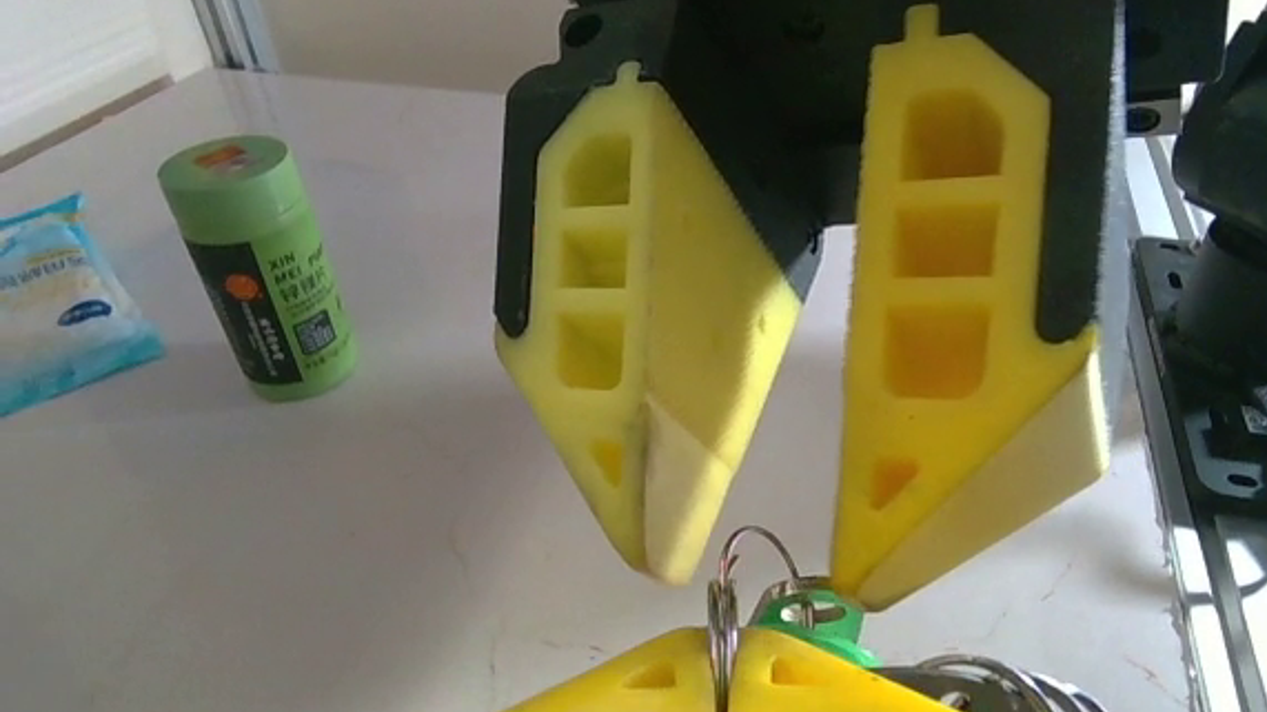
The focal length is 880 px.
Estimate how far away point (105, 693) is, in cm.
28.0
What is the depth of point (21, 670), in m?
0.285
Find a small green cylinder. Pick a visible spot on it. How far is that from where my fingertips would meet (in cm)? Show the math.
Where the fingertips would meet: at (726, 678), depth: about 9.4 cm
Small green cylinder: at (265, 265), depth: about 34.9 cm
Forward = object depth - fingertip depth = 34.9 - 9.4 = 25.5 cm
Right of the fingertips: about -18.1 cm
Down from the fingertips: about -7.1 cm
Distance = sqrt(forward^2 + right^2 + down^2) = sqrt(25.5^2 + (-18.1)^2 + (-7.1)^2) = 32.1 cm
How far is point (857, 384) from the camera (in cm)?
9.5
